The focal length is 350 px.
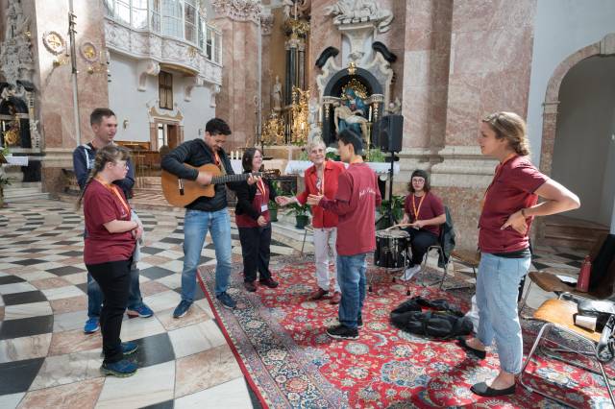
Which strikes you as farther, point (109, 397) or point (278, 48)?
point (278, 48)

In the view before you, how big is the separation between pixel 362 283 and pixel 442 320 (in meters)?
0.79

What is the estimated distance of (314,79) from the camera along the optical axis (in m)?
11.5

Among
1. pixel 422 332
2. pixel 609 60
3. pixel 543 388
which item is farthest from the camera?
pixel 609 60

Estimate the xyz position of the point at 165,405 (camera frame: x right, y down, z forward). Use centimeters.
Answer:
(-85, 121, 212)

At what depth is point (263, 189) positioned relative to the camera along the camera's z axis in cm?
391

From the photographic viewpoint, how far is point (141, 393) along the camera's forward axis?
87.5 inches

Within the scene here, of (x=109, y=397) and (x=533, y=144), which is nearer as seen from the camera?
(x=109, y=397)

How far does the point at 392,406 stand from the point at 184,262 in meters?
2.07

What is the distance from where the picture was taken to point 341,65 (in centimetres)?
1101

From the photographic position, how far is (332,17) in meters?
10.8

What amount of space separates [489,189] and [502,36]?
16.6 feet

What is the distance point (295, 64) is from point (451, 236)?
14702mm

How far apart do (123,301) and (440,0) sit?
25.5 feet

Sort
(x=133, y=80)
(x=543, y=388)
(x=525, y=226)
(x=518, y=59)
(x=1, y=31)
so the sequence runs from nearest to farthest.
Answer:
(x=525, y=226), (x=543, y=388), (x=518, y=59), (x=1, y=31), (x=133, y=80)

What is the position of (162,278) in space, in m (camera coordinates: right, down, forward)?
(-1.77, 0.91, 4.30)

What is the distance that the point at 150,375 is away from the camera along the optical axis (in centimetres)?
240

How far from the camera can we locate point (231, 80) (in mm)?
18062

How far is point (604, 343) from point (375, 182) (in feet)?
5.79

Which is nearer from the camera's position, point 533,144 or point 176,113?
point 533,144

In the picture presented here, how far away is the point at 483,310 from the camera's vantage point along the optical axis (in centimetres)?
244

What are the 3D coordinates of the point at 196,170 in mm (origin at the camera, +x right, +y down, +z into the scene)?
(-955, -293, 3025)

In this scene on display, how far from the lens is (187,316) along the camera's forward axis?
329cm
